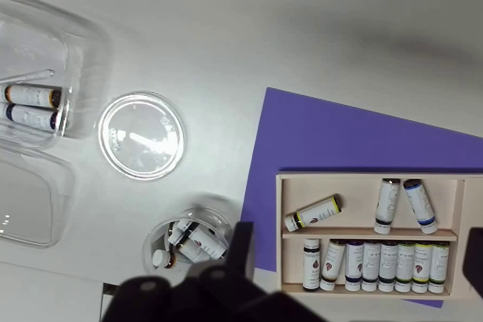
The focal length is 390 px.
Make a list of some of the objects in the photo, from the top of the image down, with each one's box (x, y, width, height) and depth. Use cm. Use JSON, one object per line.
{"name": "clear round lid", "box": [97, 91, 87, 89], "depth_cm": 53.5}
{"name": "small labeled bottle", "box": [374, 179, 27, 55], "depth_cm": 53.2}
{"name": "small labeled bottle", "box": [403, 179, 35, 55], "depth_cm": 53.6}
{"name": "small labeled bottle", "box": [284, 195, 58, 37], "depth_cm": 53.9}
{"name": "clear plastic container", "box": [142, 206, 91, 80], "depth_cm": 56.3}
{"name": "small labeled bottle", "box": [303, 239, 17, 53], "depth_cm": 56.3}
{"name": "small labeled bottle", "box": [320, 240, 26, 51], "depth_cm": 56.0}
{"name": "small labeled bottle", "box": [345, 240, 19, 52], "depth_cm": 55.6}
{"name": "small labeled bottle", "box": [362, 240, 19, 52], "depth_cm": 55.3}
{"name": "small labeled bottle", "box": [395, 241, 21, 52], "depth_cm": 55.3}
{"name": "small labeled bottle", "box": [378, 241, 20, 52], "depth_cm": 55.6}
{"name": "small labeled bottle", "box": [411, 242, 22, 51], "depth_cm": 55.1}
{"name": "small labeled bottle", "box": [428, 242, 21, 52], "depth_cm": 56.1}
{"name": "small labeled bottle", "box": [152, 250, 23, 19], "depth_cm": 51.6}

